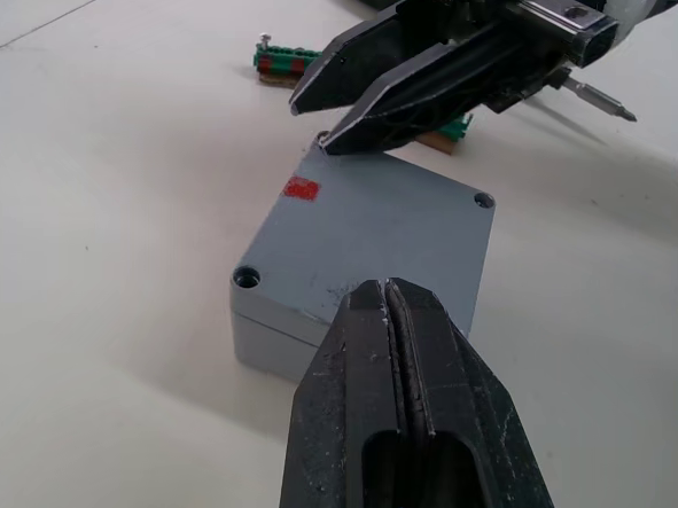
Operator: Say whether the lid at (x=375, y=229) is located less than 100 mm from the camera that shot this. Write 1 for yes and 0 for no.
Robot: 0
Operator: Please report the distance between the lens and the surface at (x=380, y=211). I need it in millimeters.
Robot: 150 mm
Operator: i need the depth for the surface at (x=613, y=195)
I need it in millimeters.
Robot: 274 mm
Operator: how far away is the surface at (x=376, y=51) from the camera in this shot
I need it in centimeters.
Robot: 17.1 cm
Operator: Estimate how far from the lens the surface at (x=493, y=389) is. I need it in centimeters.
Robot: 6.4 cm
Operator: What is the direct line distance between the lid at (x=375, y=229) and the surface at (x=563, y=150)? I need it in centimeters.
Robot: 20.5 cm
